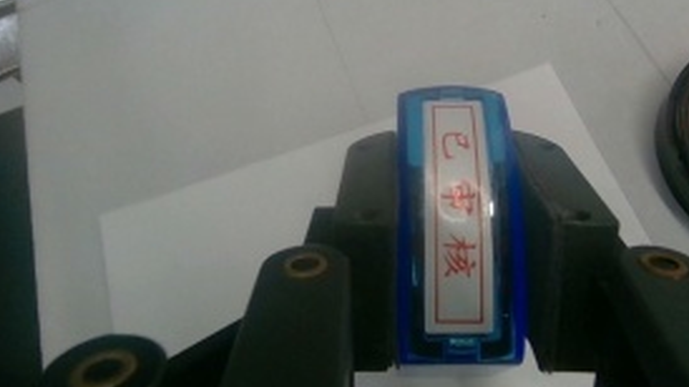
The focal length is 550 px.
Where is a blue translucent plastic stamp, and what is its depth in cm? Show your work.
Pixel: (458, 202)
Endpoints: (461, 89), (461, 363)
Size in pixels = 363 - 89 = 274 px
Physical size ≈ 4.7 cm
Distance from the camera = focal length × physical size / size in pixels = 550 × 4.7 / 274 = 9.4 cm
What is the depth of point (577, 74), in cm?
17.4
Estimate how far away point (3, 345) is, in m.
0.158
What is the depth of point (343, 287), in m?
0.066
